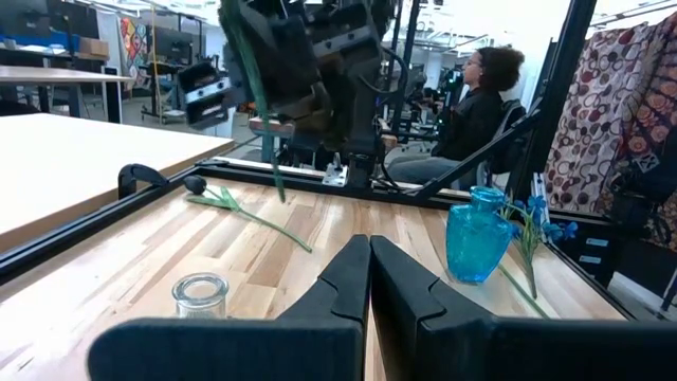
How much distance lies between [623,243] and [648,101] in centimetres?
225.6

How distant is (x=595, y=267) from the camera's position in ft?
2.510

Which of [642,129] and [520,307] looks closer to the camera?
[520,307]

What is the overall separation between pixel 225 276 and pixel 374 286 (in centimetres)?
37.4

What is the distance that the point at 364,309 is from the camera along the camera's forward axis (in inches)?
2.48

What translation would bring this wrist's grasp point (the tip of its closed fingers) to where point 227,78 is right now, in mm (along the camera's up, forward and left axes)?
(120, 193, 110)

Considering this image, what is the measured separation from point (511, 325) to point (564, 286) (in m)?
0.570

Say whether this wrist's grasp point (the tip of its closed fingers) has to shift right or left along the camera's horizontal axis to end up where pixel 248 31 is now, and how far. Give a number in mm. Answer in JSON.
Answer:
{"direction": "left", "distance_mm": 73}

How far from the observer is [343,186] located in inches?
30.31

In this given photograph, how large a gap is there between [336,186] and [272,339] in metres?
0.734

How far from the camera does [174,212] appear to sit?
0.580 meters

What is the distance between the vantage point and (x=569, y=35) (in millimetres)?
639

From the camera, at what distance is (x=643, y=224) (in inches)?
28.75

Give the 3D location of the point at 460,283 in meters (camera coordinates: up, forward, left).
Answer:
(-0.126, 0.477, -0.168)

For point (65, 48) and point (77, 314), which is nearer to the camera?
point (77, 314)

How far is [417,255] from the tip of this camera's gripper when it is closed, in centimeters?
45.1

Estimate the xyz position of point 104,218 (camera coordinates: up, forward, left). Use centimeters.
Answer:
(-3.8, 50.3, 35.1)

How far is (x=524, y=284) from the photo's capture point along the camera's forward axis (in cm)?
49.2

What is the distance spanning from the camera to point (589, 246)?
0.751 metres

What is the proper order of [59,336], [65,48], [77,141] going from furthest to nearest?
[65,48]
[77,141]
[59,336]

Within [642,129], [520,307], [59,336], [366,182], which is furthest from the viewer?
[642,129]

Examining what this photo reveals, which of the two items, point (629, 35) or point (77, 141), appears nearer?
point (77, 141)

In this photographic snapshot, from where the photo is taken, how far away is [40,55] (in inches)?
130.95

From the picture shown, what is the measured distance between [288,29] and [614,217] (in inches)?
33.24

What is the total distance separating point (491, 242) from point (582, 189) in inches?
119.16

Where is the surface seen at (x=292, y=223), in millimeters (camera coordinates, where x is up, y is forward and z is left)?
(-53, 599, 84)

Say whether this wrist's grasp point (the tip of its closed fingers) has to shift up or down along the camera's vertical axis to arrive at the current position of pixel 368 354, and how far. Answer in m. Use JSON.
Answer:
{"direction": "down", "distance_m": 0.137}
